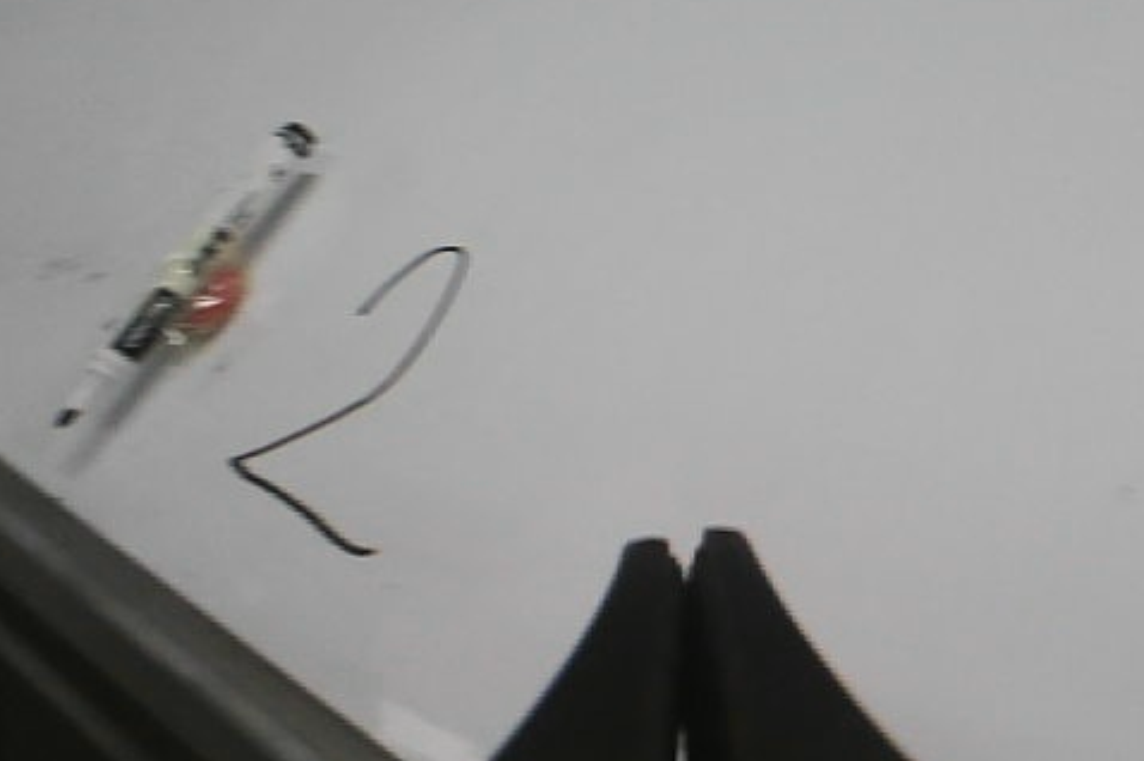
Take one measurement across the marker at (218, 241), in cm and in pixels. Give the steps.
Physical size ~ 14.2 cm
Endpoints: (62, 427), (313, 131)
Apparent size = sqrt((313 - 62)**2 + (427 - 131)**2) = 388 px
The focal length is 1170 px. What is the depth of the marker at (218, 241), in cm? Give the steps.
Distance = focal length * physical size / apparent size = 1170 * 14.2 / 388 = 42.8 cm
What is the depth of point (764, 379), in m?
0.350
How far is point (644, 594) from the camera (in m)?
0.099
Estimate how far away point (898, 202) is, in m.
0.368
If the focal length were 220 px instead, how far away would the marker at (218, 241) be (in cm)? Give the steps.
Distance = focal length * physical size / apparent size = 220 * 14.2 / 388 = 8.1 cm
